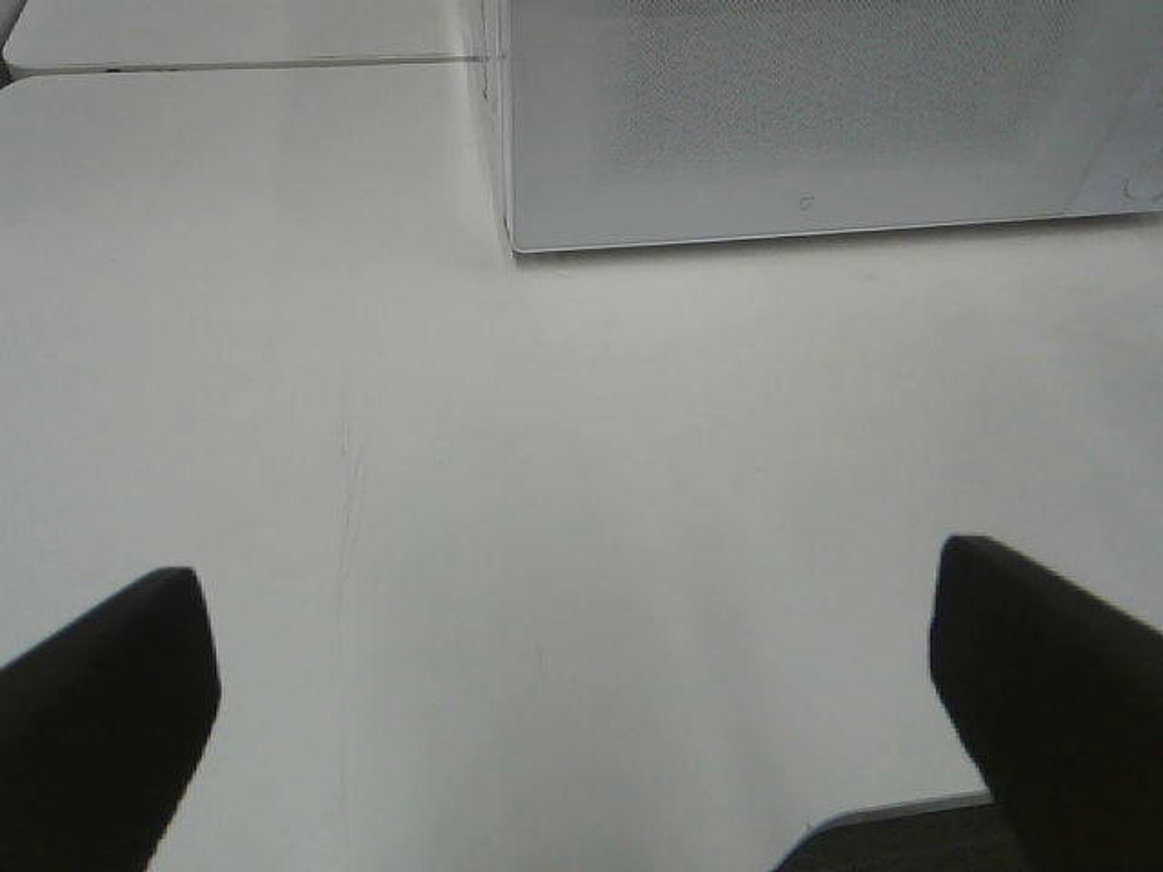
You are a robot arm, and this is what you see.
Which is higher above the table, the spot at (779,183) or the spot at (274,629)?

spot at (779,183)

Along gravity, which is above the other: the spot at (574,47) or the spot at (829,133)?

spot at (574,47)

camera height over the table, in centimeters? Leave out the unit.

36.4

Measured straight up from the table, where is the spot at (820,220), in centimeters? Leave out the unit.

1.9

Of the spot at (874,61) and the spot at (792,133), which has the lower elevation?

spot at (792,133)

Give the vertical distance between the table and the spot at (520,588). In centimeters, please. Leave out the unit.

0.0

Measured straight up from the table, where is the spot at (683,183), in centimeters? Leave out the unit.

5.4

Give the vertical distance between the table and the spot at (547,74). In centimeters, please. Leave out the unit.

13.0

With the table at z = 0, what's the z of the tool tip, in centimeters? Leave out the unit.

25.2

